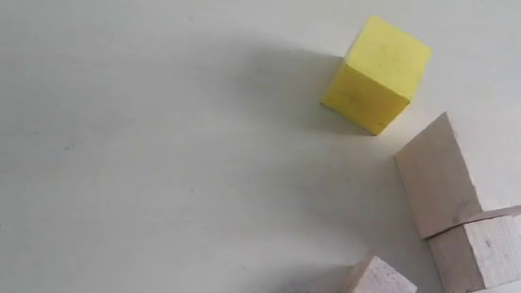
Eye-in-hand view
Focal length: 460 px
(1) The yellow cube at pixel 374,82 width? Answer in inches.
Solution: 2.4 inches
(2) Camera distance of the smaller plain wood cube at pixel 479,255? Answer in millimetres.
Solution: 351 millimetres
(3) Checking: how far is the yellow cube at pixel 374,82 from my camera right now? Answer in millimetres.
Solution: 362 millimetres
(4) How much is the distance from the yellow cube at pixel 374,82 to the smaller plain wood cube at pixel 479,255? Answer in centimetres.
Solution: 15.4 centimetres
